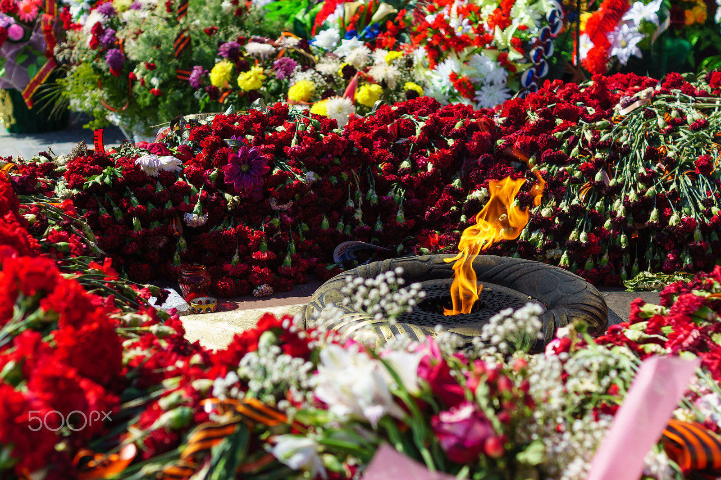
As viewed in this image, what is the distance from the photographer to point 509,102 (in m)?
3.29

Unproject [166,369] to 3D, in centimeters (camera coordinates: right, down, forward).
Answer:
(-32, 21, 89)

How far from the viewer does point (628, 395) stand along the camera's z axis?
0.70 m

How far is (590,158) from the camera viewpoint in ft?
10.0

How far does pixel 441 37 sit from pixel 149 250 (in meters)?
2.62

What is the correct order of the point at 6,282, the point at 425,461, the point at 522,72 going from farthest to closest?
1. the point at 522,72
2. the point at 6,282
3. the point at 425,461

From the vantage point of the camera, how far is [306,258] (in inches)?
125

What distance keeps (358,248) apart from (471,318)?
4.05ft

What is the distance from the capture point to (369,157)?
325cm

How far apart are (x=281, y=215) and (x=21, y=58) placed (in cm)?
454

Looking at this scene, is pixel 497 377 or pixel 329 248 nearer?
pixel 497 377

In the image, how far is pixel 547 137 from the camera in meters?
3.07

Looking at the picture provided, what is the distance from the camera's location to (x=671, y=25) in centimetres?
498

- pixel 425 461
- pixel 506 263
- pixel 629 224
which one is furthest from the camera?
pixel 629 224

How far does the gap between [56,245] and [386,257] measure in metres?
2.00

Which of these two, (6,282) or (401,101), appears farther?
(401,101)

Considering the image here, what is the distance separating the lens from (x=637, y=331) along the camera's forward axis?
1.16 m

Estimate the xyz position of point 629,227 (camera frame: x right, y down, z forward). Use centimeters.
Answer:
(147, -7, 296)

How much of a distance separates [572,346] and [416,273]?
1540 mm

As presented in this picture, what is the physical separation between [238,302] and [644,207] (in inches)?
90.1

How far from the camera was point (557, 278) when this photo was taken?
225cm

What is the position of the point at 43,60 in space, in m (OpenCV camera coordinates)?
(-3.44, -1.95, 5.88)

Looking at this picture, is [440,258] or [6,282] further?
[440,258]
